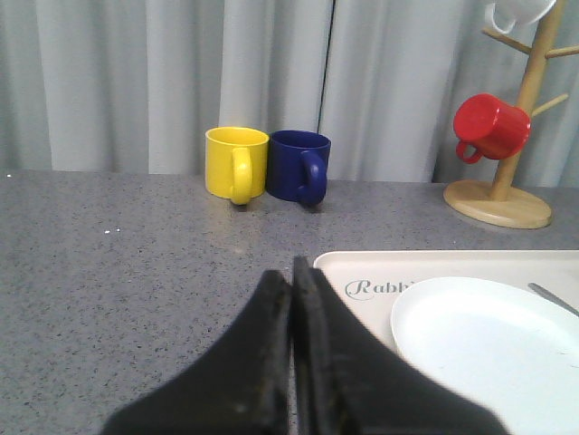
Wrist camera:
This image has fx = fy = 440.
Q: From the camera's point of view, is the surface at (4, 264) more than 0.9 meters away? Answer yes or no.
A: no
Q: Could you tell me how far apart the surface at (131, 353) and the surface at (499, 415) really are?
A: 0.271 meters
Q: What's the camera's distance to the surface at (472, 283)?
A: 0.435 meters
Q: Report the point-to-point distance between the surface at (472, 283) and the surface at (246, 389).
A: 0.418 meters
